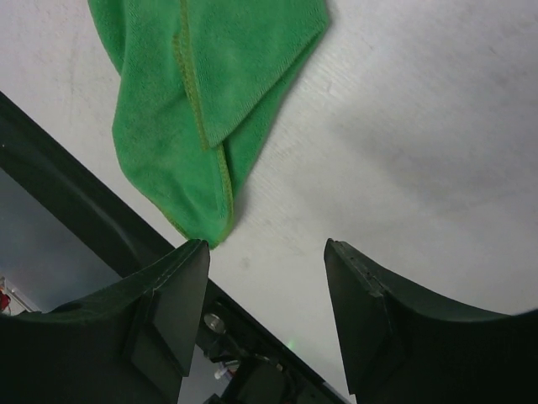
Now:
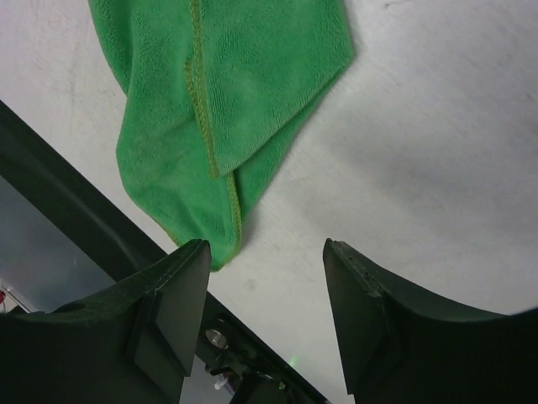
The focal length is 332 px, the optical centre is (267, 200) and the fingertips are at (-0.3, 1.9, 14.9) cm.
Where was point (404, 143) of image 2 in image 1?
[382, 105]
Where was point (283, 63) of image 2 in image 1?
[263, 30]
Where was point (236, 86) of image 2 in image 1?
[221, 55]
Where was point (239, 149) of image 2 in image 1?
[226, 117]
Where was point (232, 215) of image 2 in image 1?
[223, 187]
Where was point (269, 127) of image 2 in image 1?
[253, 94]
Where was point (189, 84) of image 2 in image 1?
[177, 56]
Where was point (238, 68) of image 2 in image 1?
[221, 38]
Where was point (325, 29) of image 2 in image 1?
out of view
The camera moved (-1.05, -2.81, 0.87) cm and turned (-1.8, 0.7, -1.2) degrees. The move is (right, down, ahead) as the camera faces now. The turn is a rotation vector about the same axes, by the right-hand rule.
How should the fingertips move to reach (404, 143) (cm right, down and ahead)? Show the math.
Match in image 1: (382, 105)
Lens distortion: small
Corrected for the turn = (382, 105) rotated by (1.8, -0.7, 1.2) degrees = (381, 96)
Shift in y = 96 - 143 = -47 px
Pixels from centre = 96 - 200 = -104 px
Depth = (focal length * move down - pixels from centre * move ahead) / shift = (332 * (-2.81) - (-104) * 0.87) / (-47) = (-932.92 - (-90.48)) / (-47) = -842.44 / (-47) = 17.9 cm
Right of the camera = (x - centre x) * depth / focal length = (404 - 267) * 17.9 / 332 = 7.4 cm
Down from the camera = (y - centre y) * depth / focal length = (143 - 200) * 17.9 / 332 = -3.1 cm
Offset = (right, down, depth) - fingertips = (7.4, -3.1, 17.9) - (-0.3, 1.9, 14.9) = (7.7, -5.0, 3.0) cm
Would the fingertips close on that exact spot? no
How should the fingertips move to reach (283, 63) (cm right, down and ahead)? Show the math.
Match in image 1: (263, 30)
Lens distortion: small
Corrected for the turn = (263, 30) rotated by (1.8, -0.7, 1.2) degrees = (263, 16)
Shift in y = 16 - 63 = -47 px
Pixels from centre = 16 - 200 = -184 px
Depth = (focal length * move down - pixels from centre * move ahead) / shift = (332 * (-2.81) - (-184) * 0.87) / (-47) = (-932.92 - (-160.08)) / (-47) = -772.84 / (-47) = 16.4 cm
Right of the camera = (x - centre x) * depth / focal length = (283 - 267) * 16.4 / 332 = 0.8 cm
Down from the camera = (y - centre y) * depth / focal length = (63 - 200) * 16.4 / 332 = -6.8 cm
Offset = (right, down, depth) - fingertips = (0.8, -6.8, 16.4) - (-0.3, 1.9, 14.9) = (1.1, -8.7, 1.5) cm
Would the fingertips close on that exact spot? no
